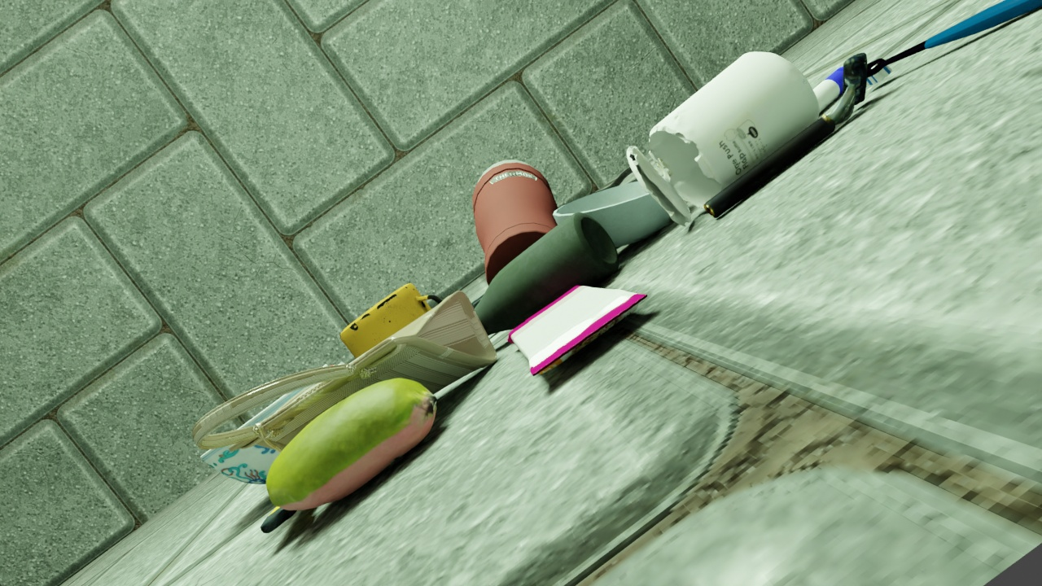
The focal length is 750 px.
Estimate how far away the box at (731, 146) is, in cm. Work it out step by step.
Edges: (648, 193), (798, 69)
Real size parallel to the image plane ≈ 13.9 cm
Apparent size = √((798 − 648)² + (193 − 69)²) = 195 px
Depth = focal length × real size / apparent size = 750 × 13.9 / 195 = 53.5 cm
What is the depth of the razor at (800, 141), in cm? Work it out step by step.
Edges: (866, 61), (713, 217)
Real size parallel to the image plane ≈ 14.5 cm
Apparent size = √((866 − 713)² + (217 − 61)²) = 219 px
Depth = focal length × real size / apparent size = 750 × 14.5 / 219 = 49.7 cm
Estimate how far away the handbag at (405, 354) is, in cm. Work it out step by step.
Edges: (200, 449), (478, 317)
Real size parallel to the image plane ≈ 21.6 cm
Apparent size = √((478 − 200)² + (449 − 317)²) = 308 px
Depth = focal length × real size / apparent size = 750 × 21.6 / 308 = 52.6 cm
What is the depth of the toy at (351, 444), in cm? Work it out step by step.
Edges: (271, 502), (425, 386)
Real size parallel to the image plane ≈ 11.9 cm
Apparent size = √((425 − 271)² + (502 − 386)²) = 193 px
Depth = focal length × real size / apparent size = 750 × 11.9 / 193 = 46.2 cm
